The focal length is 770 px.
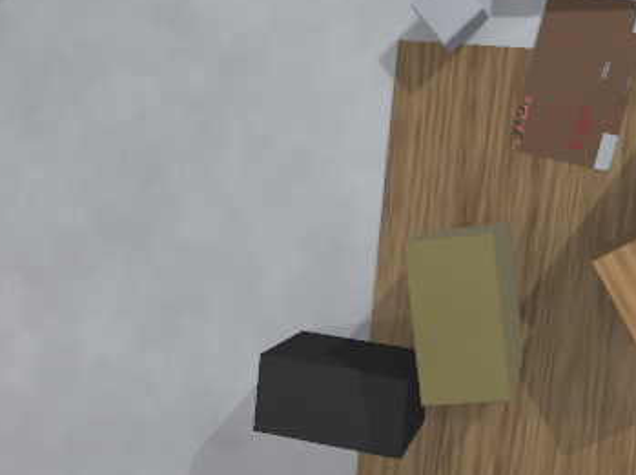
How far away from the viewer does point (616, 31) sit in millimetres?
393

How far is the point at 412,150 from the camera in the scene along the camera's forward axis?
43.2cm

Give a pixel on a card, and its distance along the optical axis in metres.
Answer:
(580,77), 0.400 metres

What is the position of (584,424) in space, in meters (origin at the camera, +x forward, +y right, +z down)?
(0.412, 0.146, 0.103)

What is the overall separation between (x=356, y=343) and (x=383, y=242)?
0.195 ft

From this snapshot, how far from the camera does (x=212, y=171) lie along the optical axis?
472mm

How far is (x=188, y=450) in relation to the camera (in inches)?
19.35

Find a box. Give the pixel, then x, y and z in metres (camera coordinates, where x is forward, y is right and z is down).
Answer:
(465, 313), at (0.331, 0.064, 0.033)

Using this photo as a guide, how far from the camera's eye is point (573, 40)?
15.76 inches

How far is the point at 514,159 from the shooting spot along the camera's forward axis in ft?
1.360

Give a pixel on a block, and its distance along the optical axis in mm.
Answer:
(451, 10), 394 mm

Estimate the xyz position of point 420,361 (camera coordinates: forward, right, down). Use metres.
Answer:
(0.339, 0.045, 0.055)

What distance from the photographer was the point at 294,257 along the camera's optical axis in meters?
0.460

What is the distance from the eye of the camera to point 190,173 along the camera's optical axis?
47.7cm
